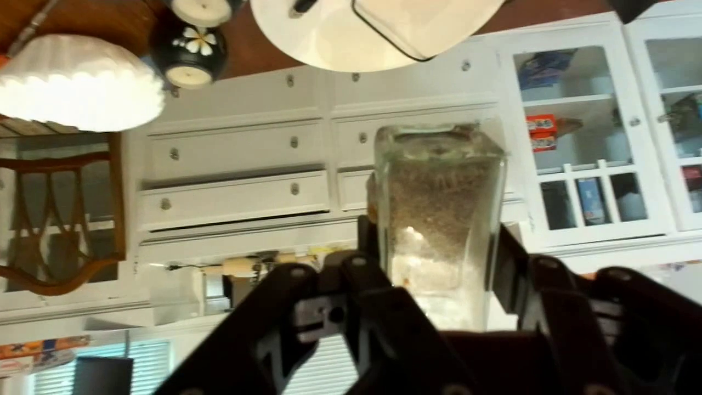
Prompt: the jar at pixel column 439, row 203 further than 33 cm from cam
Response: no

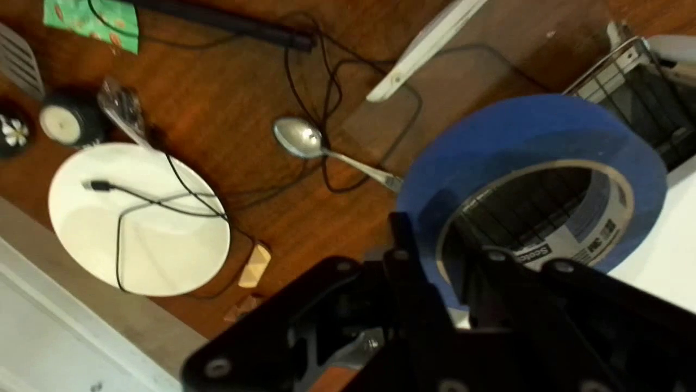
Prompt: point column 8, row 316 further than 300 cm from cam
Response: no

